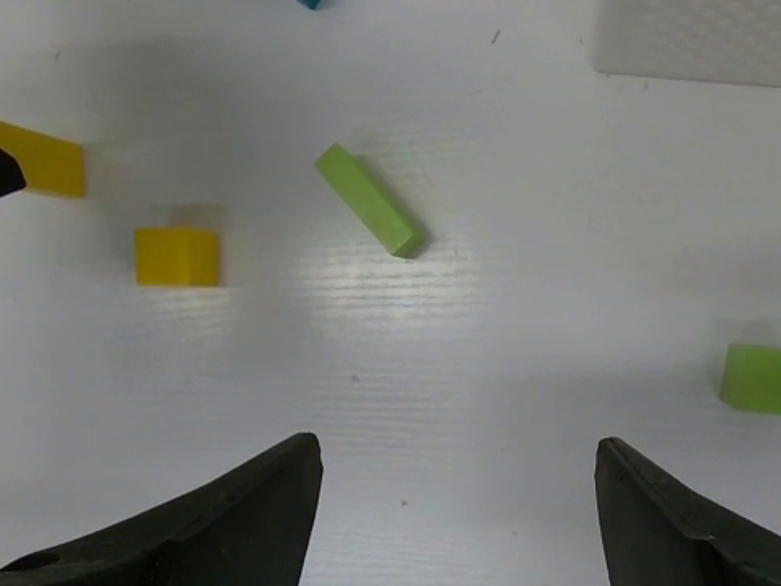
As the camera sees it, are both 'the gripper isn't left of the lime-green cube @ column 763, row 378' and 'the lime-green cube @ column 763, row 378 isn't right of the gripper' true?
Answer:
no
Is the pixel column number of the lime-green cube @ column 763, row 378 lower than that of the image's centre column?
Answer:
no
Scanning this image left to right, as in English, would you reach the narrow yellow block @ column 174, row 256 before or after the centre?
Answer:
before
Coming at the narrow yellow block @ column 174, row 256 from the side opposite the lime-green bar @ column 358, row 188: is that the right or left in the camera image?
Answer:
left
